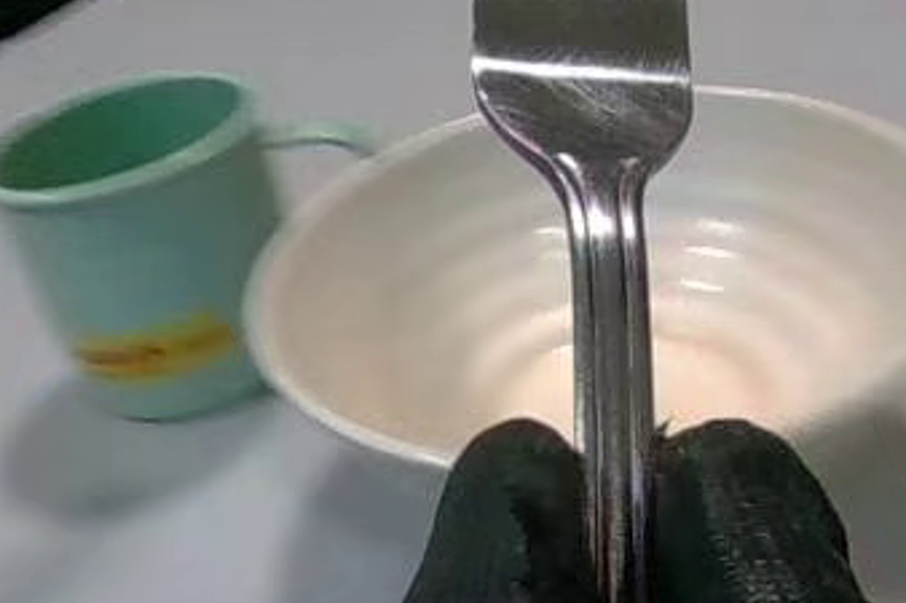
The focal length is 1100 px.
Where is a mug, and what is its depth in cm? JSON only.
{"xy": [135, 194], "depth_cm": 27.2}
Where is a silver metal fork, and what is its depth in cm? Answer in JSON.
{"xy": [580, 57], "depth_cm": 11.9}
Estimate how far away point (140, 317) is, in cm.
29.3
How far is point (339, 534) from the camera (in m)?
0.271
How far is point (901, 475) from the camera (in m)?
0.258
